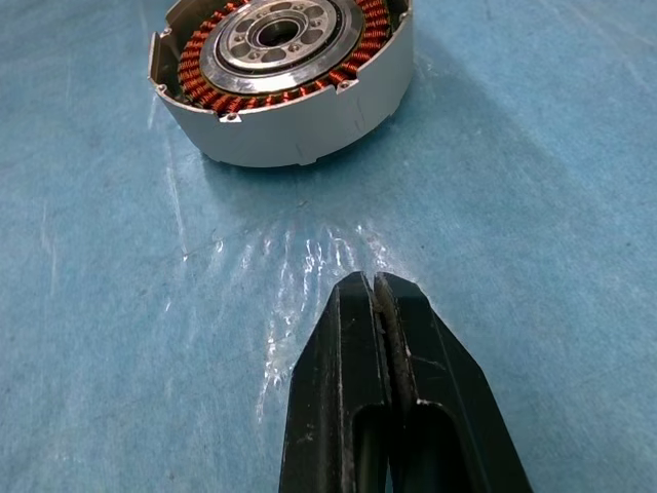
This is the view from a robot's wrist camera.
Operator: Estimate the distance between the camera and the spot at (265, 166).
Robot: The spot at (265, 166) sits about 0.135 metres away.
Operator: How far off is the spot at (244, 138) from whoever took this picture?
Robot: About 0.125 metres from the camera.
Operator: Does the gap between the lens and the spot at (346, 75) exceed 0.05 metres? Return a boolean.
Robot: true
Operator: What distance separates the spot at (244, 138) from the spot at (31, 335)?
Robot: 0.095 metres
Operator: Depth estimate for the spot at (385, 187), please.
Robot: Somewhere near 0.131 metres.
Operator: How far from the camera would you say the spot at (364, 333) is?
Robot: It's 0.070 metres away.
